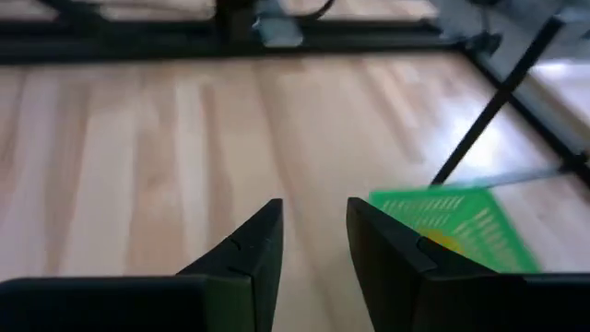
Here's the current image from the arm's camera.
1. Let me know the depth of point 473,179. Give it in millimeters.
It's roughly 334 millimeters from the lens.
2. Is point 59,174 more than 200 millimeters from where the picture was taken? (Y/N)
Y.
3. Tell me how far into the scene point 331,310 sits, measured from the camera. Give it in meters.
Estimated at 0.231 meters.
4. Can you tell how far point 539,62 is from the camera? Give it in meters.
The depth is 0.210 meters.
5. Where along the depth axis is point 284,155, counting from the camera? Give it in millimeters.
Somewhere near 317 millimeters.
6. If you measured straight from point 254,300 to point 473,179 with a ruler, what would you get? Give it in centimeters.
Around 34.5 centimeters, point to point.
